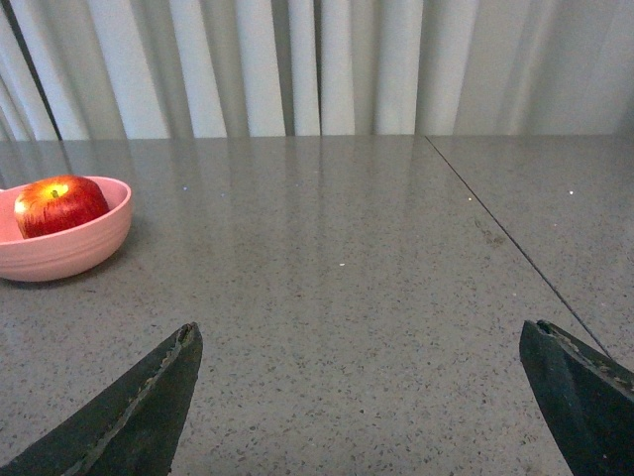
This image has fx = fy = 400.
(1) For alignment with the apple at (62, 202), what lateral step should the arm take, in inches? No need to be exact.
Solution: 8 inches to the left
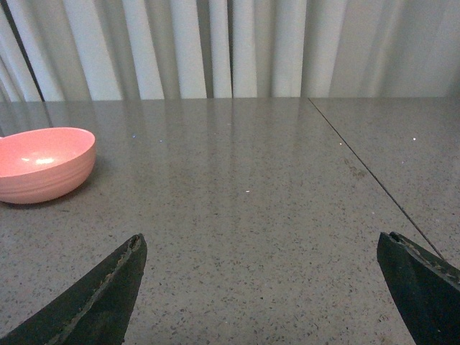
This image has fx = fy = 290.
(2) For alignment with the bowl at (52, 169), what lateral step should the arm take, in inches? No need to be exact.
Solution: 7 inches to the left
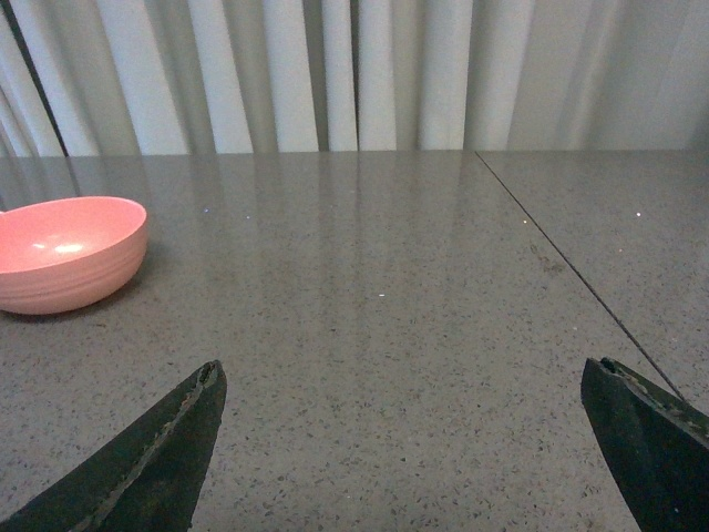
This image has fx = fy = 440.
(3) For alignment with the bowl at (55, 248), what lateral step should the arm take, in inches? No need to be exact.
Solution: 11 inches to the left
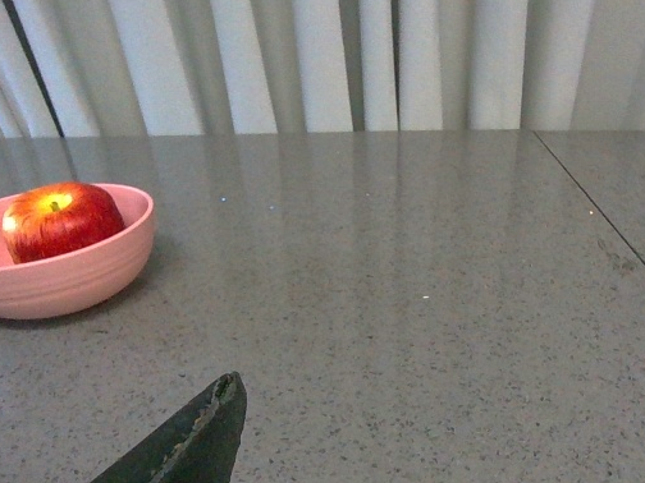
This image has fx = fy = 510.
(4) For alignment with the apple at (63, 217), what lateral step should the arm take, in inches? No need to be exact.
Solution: 8 inches to the left
